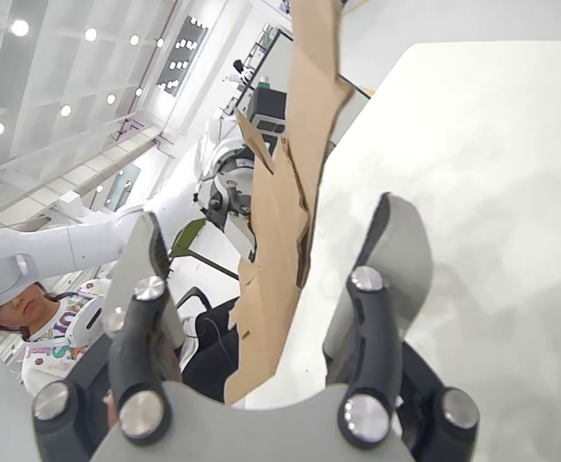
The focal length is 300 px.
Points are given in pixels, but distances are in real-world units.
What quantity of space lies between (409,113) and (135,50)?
655.9cm

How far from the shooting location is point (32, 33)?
11.990ft

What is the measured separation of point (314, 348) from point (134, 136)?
6693mm

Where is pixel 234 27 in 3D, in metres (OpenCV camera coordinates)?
(-0.747, -3.301, 4.460)

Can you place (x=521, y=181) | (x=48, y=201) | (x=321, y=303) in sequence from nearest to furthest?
1. (x=521, y=181)
2. (x=321, y=303)
3. (x=48, y=201)

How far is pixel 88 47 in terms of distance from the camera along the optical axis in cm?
447.3

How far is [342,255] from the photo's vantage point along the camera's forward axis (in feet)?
1.399

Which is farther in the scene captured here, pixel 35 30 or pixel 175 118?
pixel 175 118

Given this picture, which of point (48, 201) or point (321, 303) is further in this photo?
point (48, 201)

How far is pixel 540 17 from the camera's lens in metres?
0.920

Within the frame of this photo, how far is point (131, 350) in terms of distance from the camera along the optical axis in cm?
7.1

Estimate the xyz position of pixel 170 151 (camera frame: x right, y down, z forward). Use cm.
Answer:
(-216.5, -157.4, 566.0)

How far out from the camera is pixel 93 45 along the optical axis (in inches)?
178.27

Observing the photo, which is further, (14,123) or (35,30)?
(14,123)

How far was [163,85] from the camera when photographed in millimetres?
5439

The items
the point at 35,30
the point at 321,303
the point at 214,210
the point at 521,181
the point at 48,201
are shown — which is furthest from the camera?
the point at 48,201

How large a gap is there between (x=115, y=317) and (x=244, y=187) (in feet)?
0.791

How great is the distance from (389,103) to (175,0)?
6280 millimetres

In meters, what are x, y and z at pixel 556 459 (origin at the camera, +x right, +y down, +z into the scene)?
(0.141, 0.118, 0.147)

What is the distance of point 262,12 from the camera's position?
4.228 meters

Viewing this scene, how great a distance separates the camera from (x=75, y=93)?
485.9 centimetres

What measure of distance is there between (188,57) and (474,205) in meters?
6.155

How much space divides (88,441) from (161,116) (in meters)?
6.516
